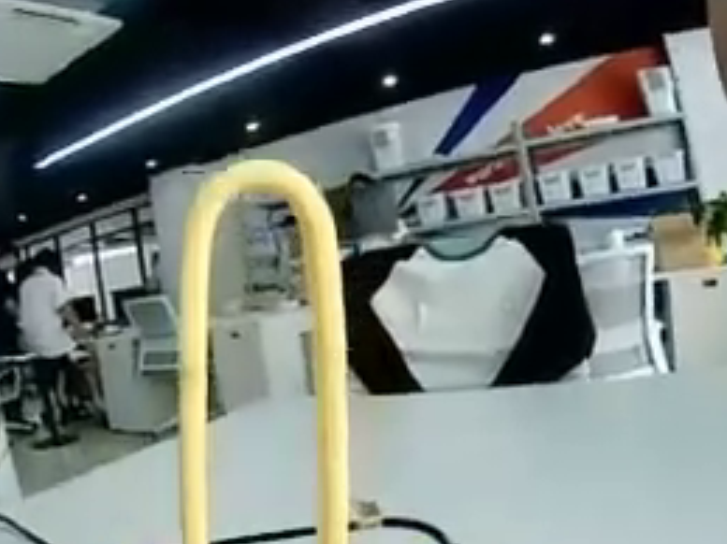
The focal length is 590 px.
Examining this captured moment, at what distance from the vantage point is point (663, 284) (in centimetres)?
232.0

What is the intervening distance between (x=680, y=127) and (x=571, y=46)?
3.924 feet

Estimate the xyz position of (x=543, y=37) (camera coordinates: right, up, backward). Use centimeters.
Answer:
(160.1, 200.3, -466.6)

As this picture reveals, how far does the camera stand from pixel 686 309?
88.25 inches

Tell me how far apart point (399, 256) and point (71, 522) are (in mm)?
760

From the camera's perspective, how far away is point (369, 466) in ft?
2.026

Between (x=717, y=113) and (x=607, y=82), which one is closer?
(x=717, y=113)

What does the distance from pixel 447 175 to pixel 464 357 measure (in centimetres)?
428.2

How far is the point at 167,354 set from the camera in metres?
3.643

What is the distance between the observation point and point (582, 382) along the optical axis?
0.832 metres

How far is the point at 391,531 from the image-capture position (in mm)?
443

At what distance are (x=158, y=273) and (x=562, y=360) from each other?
5115 mm

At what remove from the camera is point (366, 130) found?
541.1 cm

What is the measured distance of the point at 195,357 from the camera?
86 mm

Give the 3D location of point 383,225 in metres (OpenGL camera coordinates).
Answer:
(0.136, 0.316, -4.032)

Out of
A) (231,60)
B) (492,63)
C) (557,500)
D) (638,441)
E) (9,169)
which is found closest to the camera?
(557,500)

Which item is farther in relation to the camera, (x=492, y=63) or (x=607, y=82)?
(x=492, y=63)

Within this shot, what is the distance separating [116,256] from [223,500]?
5449mm

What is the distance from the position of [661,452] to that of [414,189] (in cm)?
486.4

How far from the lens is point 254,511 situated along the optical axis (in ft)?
1.707

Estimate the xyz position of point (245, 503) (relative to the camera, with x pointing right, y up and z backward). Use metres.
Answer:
(-0.112, -0.230, -0.547)

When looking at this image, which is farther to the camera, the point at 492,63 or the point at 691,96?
the point at 492,63

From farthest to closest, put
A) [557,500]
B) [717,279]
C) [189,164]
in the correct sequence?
[189,164]
[717,279]
[557,500]
